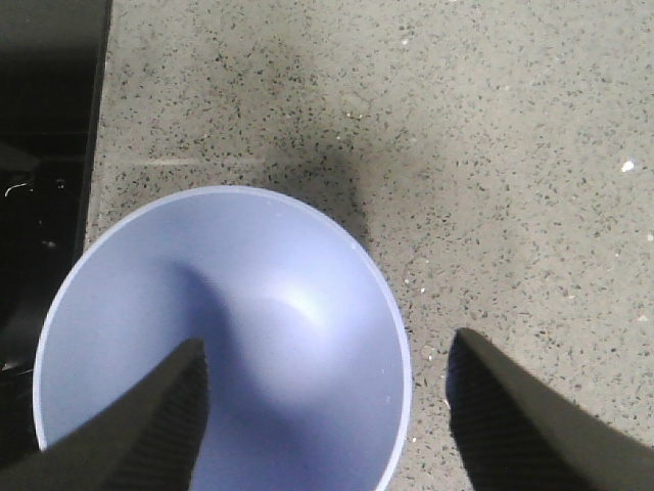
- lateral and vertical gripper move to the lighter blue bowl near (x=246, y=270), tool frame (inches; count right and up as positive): (-1.6, -1.4)
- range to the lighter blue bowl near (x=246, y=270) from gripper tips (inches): 5.7
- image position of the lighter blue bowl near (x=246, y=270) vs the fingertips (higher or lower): higher
